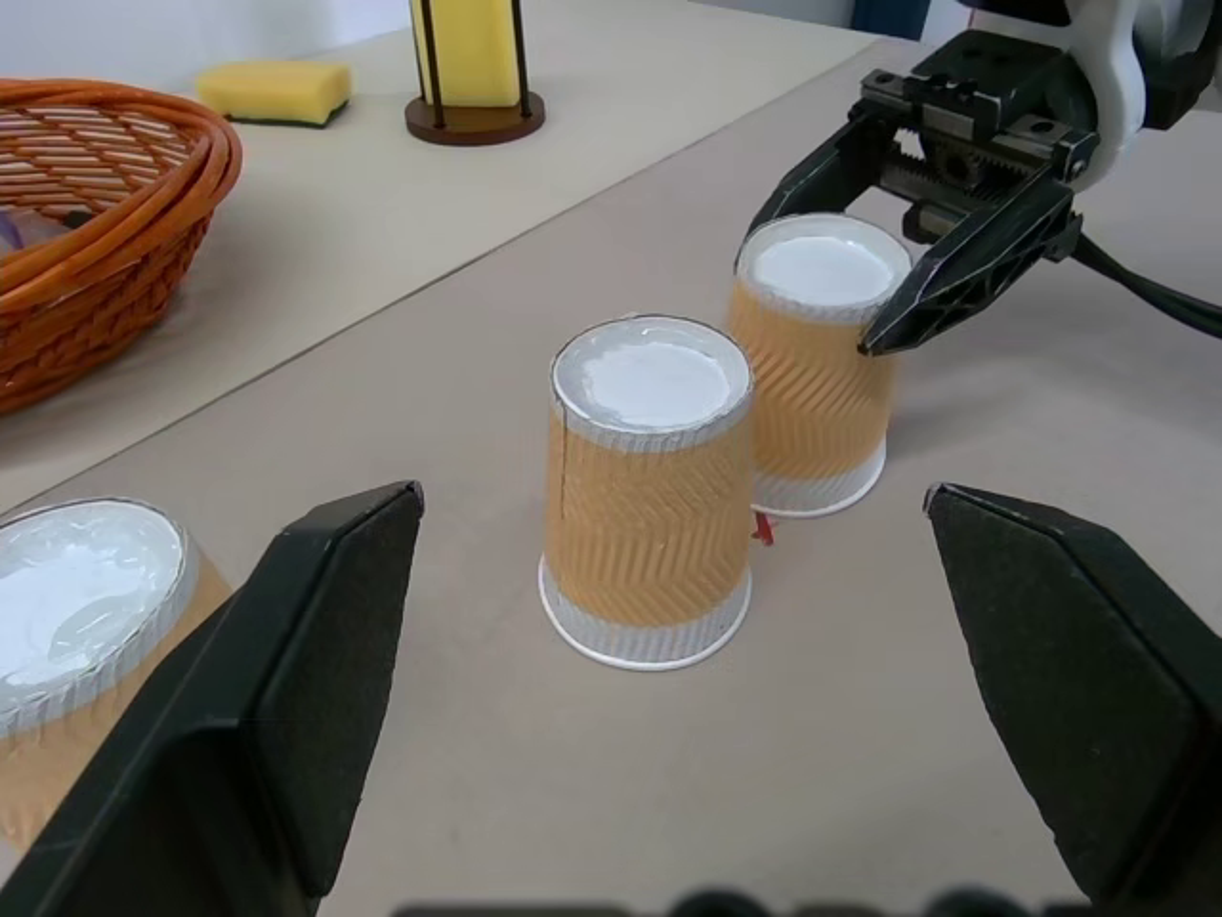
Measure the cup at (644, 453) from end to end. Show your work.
Real size ≈ 10.3 cm
Endpoints: (643, 669), (646, 316)
Apparent size = √((646 − 643)² + (669 − 316)²) = 353 px
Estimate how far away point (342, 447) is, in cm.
29.6
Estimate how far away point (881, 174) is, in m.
0.281
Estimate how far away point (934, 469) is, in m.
0.283
